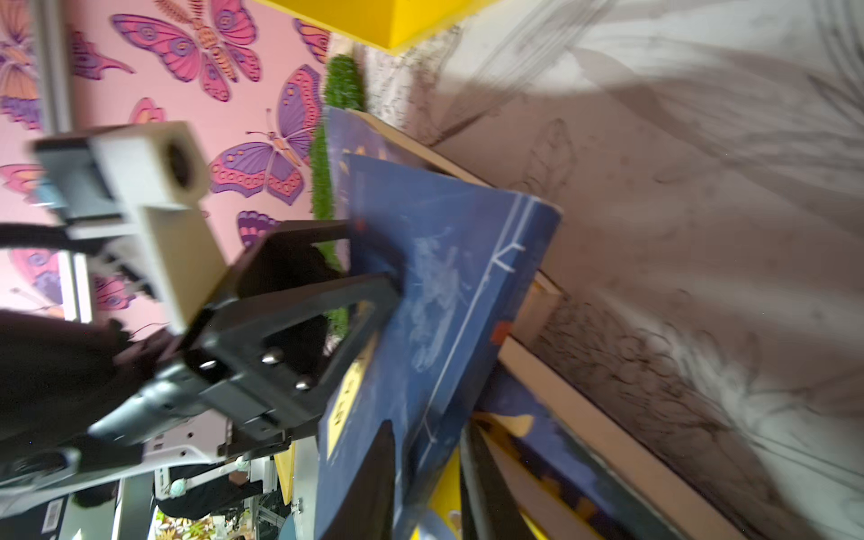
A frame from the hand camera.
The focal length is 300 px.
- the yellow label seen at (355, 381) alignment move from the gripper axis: 0.04 metres left; 0.05 metres down
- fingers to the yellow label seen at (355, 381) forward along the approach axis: 0.06 metres
